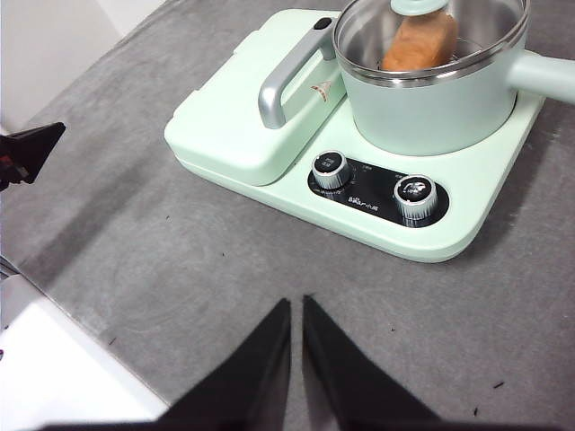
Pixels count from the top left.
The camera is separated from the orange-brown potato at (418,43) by 34.2 centimetres.
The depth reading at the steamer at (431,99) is 32.0 centimetres.
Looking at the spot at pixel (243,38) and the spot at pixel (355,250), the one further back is the spot at pixel (243,38).
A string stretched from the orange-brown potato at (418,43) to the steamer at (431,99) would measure 5.8 centimetres.
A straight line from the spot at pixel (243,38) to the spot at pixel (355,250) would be 50.2 centimetres long.
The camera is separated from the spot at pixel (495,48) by 29.8 centimetres.
